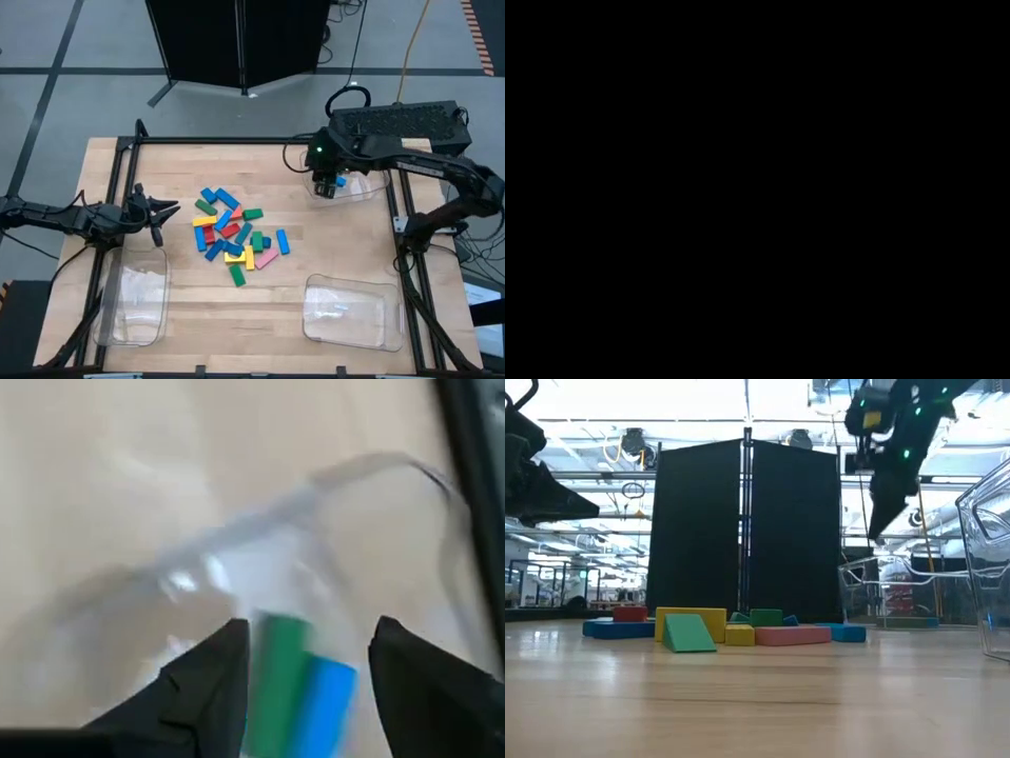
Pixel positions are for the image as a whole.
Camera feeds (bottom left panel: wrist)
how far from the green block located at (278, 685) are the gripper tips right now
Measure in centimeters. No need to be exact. That's about 14 cm.
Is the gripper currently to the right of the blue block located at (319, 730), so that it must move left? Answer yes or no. No.
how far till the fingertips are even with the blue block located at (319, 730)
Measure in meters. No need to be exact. The blue block located at (319, 730) is 0.10 m ahead.
